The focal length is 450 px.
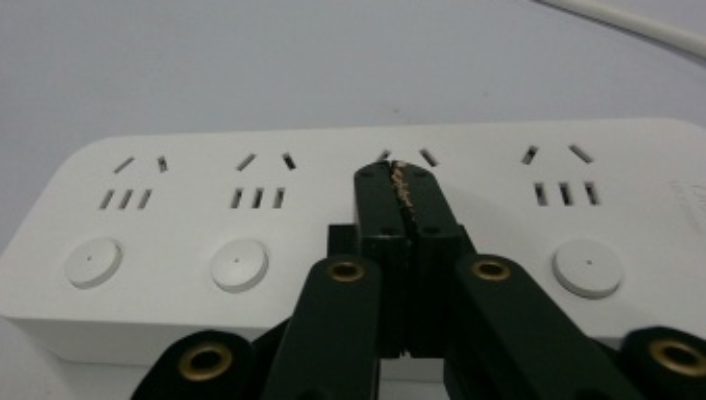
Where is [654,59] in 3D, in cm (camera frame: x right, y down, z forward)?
(13.3, -6.2, 19.8)

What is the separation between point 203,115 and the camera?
0.21m

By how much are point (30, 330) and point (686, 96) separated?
24.0 cm

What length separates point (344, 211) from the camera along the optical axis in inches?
4.75

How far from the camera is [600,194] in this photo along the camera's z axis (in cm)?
11.5

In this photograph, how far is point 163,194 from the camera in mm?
134

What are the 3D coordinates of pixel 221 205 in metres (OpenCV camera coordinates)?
(-0.037, 0.001, 0.129)

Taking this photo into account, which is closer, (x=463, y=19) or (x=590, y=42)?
(x=590, y=42)

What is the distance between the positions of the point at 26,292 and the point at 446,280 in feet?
0.36

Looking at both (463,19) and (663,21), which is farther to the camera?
(463,19)

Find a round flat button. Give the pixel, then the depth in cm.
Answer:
(94,263), 11.9 cm

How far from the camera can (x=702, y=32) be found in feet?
0.67

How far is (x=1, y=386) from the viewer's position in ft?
0.44

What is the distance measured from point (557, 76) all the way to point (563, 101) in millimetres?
18

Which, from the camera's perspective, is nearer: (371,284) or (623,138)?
(371,284)

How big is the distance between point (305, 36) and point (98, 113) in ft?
0.37

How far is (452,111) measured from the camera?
0.19 meters

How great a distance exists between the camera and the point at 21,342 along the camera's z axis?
14.3 cm
